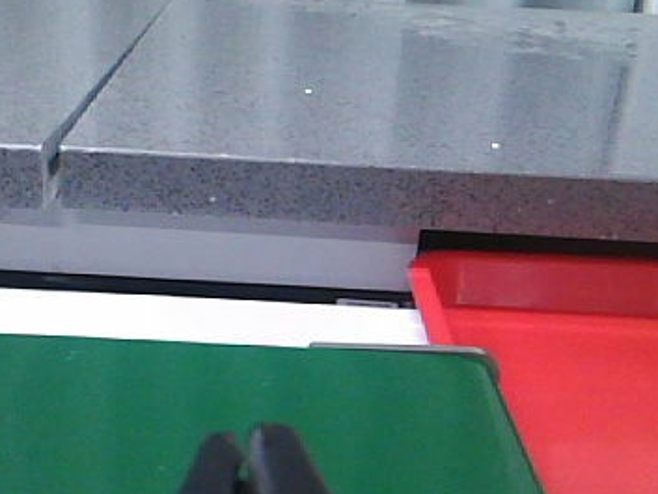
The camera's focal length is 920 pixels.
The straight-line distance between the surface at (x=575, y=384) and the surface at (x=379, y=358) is 17.0 cm.
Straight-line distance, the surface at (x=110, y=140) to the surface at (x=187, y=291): 10.7 cm.
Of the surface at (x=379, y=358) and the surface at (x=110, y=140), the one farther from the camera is the surface at (x=110, y=140).
